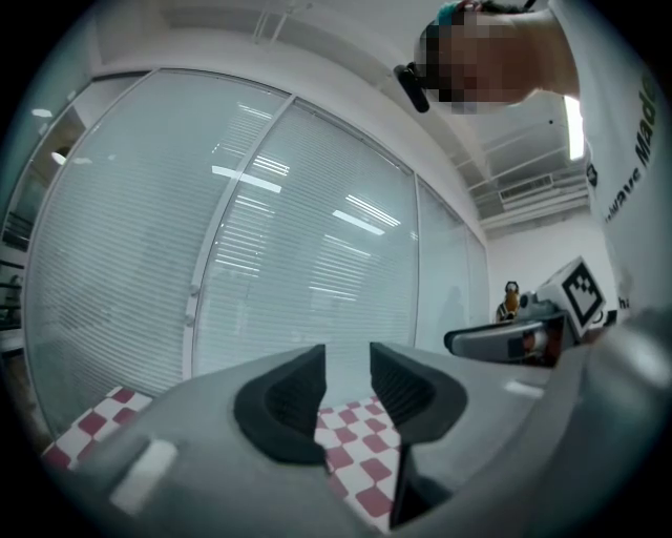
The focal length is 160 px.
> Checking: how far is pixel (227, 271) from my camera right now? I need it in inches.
18.9 inches
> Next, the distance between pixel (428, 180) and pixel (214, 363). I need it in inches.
79.0 inches
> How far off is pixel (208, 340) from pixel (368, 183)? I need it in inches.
43.1 inches
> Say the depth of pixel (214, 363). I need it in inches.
16.0 inches
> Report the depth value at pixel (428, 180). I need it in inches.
53.4 inches
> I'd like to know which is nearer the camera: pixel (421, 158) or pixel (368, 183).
pixel (368, 183)
